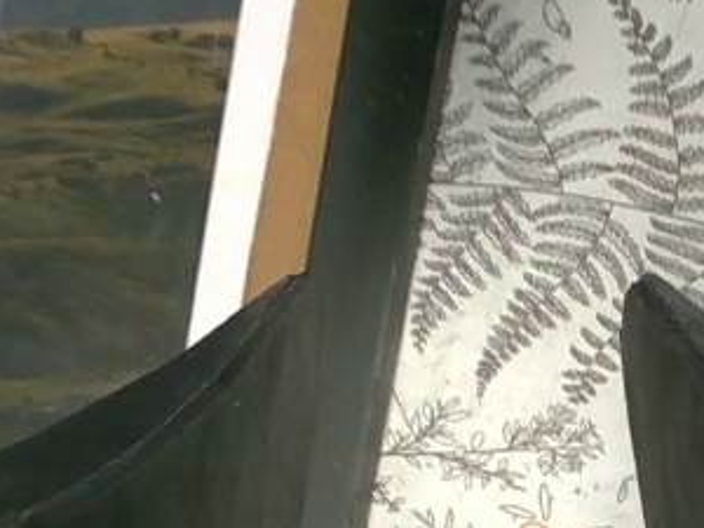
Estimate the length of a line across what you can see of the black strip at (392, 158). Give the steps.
Real size ≈ 2.3 cm
Edge pixels: (327, 146), (429, 165)
Size in pixels = √((429 − 327)² + (165 − 146)²) = 104 px
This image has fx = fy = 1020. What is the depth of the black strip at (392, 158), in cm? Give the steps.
Distance from the camera = focal length × real size / size in pixels = 1020 × 2.3 / 104 = 22.6 cm
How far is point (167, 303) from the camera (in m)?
0.246
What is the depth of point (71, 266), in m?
0.249
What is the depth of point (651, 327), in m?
0.126
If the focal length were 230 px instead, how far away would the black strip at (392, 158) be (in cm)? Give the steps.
Distance from the camera = focal length × real size / size in pixels = 230 × 2.3 / 104 = 5.1 cm
